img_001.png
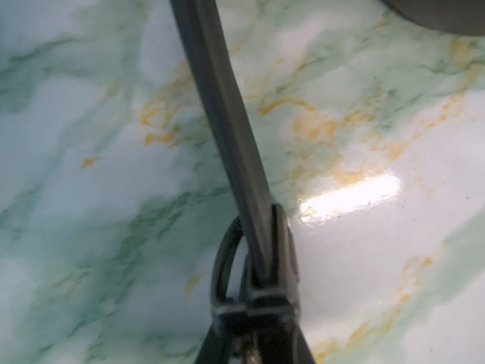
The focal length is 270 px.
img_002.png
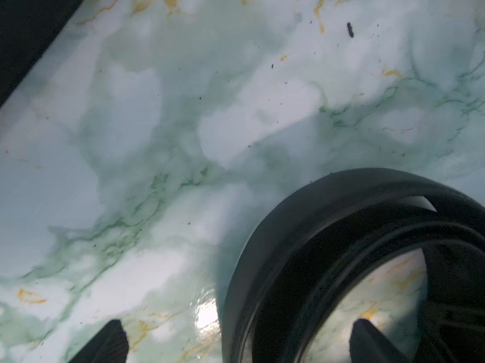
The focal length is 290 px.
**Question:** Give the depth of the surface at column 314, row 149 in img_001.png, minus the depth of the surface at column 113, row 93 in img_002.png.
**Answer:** -0.030 m

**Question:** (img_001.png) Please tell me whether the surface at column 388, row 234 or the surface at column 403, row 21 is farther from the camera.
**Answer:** The surface at column 388, row 234

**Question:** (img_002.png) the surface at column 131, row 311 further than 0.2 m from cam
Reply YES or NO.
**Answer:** NO

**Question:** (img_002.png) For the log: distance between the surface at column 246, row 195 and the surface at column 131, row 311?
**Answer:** 0.075 m

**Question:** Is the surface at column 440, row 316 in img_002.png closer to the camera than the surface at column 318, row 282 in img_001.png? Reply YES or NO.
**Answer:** NO

